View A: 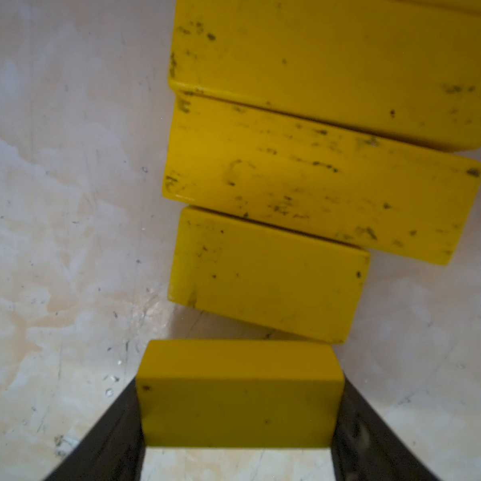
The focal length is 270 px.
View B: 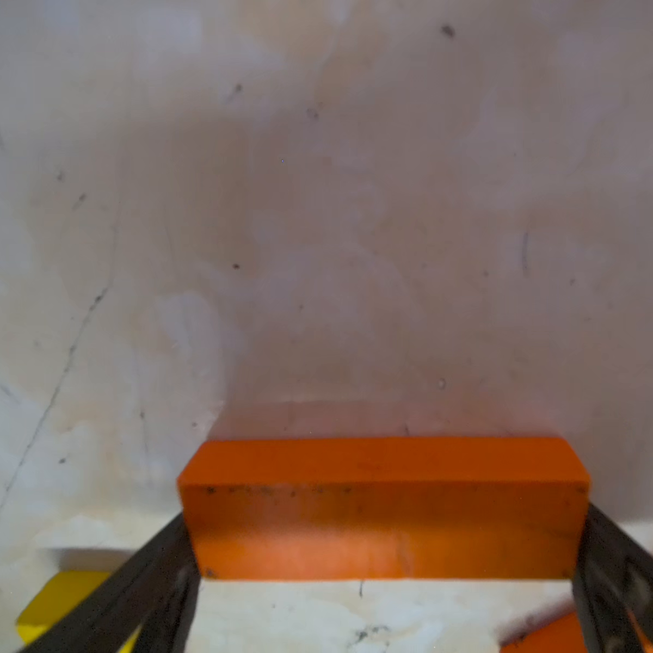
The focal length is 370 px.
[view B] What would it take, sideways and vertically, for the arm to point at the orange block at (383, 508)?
0 centimetres right, 2 centimetres up
